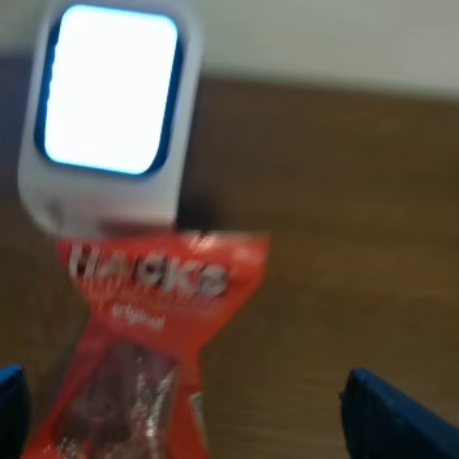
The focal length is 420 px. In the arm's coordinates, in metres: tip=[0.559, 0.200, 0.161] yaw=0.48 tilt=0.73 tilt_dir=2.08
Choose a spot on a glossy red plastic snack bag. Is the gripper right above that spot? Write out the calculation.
Glossy red plastic snack bag: at (166, 284)
Going straight down, the gripper lands at: (192, 375)
Error right in the image ~ -0.013 m
Error up in the image ~ 0.044 m
Image right, in the arm's axes = (cos(yaw), sin(yaw)) = (cos(0.48), sin(0.48)) = (0.887, 0.462)
Image up, in the arm's axes = (-sin(yaw), cos(yaw)) = (-0.462, 0.887)
Move = error right * image right + error up * image up = -0.013 * (0.887, 0.462) + 0.044 * (-0.462, 0.887) = (-0.032, 0.033) m
Goal = tip + move = (0.559, 0.200) + (-0.032, 0.033) = (0.527, 0.233) m
Length of the move = sqrt((-0.032)**2 + 0.033**2) = 0.046 m
Lined up (within 0.02 m)? 0.046 >= 0.02, so no
